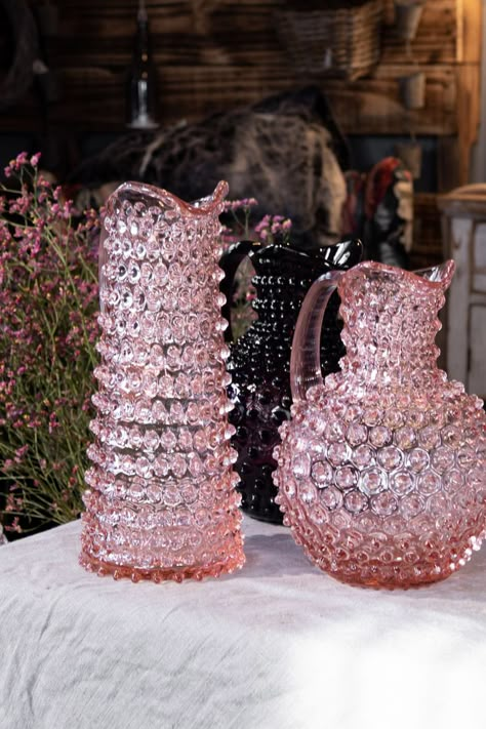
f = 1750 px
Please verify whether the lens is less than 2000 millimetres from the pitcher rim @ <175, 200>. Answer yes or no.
Yes.
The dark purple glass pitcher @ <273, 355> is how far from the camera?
145 centimetres.
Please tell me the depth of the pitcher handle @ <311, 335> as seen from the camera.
133 centimetres.
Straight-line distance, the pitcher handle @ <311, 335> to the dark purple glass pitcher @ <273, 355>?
12 centimetres.
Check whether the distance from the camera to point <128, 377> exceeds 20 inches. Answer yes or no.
Yes.
